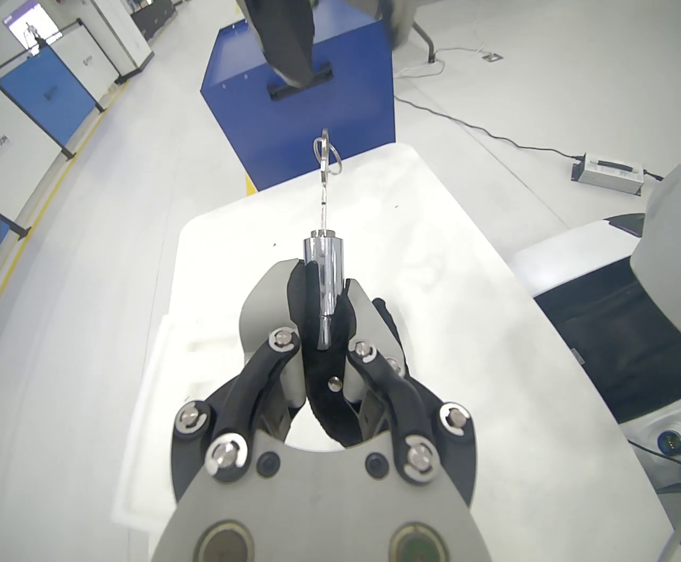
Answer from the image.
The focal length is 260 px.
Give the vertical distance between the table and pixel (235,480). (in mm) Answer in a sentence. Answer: Its height is 302mm.
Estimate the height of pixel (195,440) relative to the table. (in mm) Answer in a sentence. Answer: Its height is 300mm.
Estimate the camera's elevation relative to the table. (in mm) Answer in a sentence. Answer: It's 364mm up.
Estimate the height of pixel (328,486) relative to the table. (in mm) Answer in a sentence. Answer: It's 297mm up.
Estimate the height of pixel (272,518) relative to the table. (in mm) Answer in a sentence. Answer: It's 302mm up.
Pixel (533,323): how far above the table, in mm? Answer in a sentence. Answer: It's 0mm up.
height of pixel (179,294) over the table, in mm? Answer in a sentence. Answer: Its height is 0mm.
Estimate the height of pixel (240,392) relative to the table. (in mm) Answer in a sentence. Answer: It's 295mm up.
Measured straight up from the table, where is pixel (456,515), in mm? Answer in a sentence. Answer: Its height is 292mm.
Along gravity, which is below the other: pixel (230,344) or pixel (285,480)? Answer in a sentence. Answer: Pixel (230,344) is lower.
